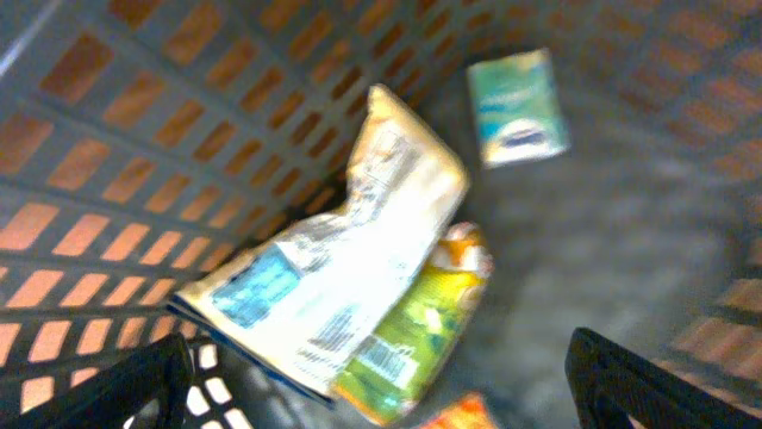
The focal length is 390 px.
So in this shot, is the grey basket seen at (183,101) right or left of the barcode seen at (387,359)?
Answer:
left
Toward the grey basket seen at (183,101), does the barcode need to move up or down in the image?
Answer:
up
